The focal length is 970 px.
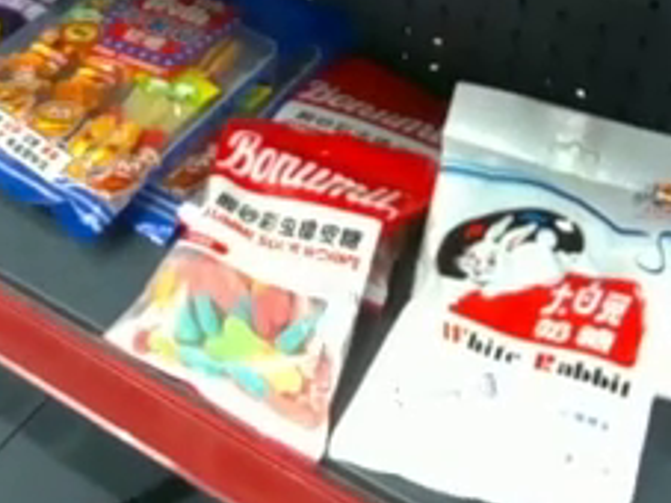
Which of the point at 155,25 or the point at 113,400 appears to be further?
the point at 155,25

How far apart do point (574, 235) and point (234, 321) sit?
6.96 inches

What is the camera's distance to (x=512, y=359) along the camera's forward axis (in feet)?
1.544

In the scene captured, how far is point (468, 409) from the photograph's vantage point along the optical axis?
0.463m

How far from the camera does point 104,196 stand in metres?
0.532

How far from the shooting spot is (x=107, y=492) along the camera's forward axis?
0.876 meters

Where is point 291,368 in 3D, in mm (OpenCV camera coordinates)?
(-22, 57, 482)

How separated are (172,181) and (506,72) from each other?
0.230m

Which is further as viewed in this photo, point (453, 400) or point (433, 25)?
point (433, 25)

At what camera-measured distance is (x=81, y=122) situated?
56.6cm

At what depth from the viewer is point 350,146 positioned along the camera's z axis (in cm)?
54.7

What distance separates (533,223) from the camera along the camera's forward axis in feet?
1.662

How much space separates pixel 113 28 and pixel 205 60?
0.070 metres

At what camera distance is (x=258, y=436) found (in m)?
0.475

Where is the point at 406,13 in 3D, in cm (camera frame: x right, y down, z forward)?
(4.7, -15.7, 64.1)

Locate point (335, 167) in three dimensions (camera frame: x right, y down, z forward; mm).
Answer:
(0, -46, 532)

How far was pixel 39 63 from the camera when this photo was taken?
0.602 m

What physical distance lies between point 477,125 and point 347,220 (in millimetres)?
95

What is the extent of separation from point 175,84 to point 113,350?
0.181 metres

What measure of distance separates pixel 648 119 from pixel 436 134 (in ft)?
0.424

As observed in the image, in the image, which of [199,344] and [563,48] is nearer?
[199,344]
